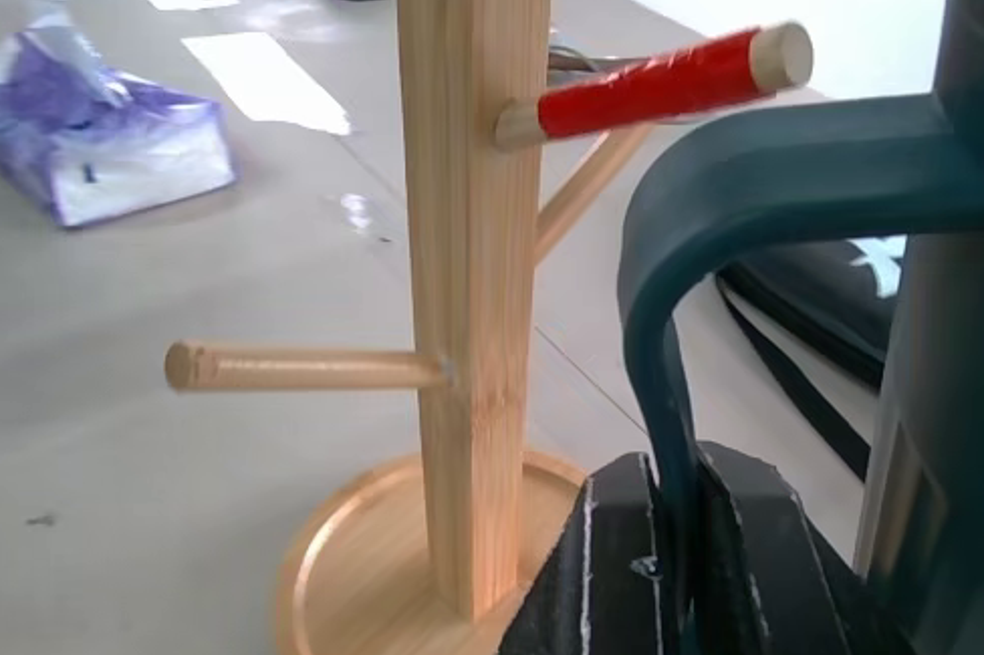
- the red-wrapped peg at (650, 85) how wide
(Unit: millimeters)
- Roughly 11 mm.
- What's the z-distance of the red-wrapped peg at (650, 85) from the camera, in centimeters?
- 13.2 cm from the camera.
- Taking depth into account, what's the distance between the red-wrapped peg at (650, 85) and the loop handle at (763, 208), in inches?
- 3.0 in or so.
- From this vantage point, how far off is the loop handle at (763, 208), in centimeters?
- The loop handle at (763, 208) sits about 6.4 cm away.
